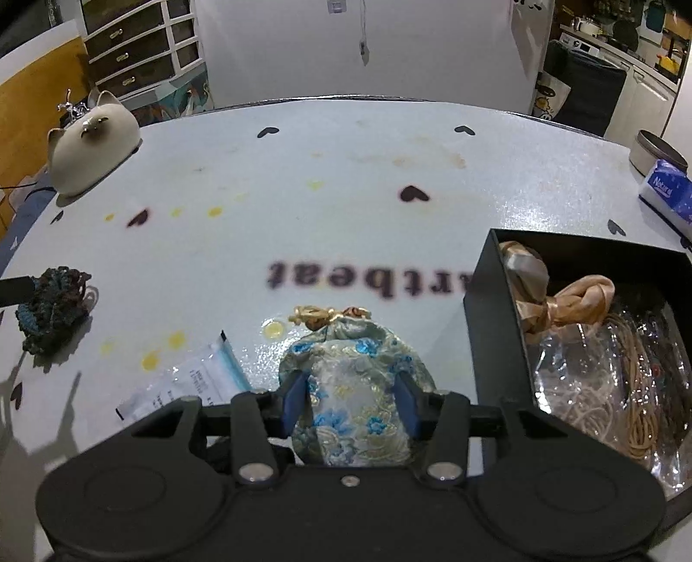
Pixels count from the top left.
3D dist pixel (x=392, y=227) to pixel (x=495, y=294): 129 millimetres
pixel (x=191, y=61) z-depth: 753 millimetres
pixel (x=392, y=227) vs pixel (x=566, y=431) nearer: pixel (x=566, y=431)
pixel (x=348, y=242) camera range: 258 millimetres
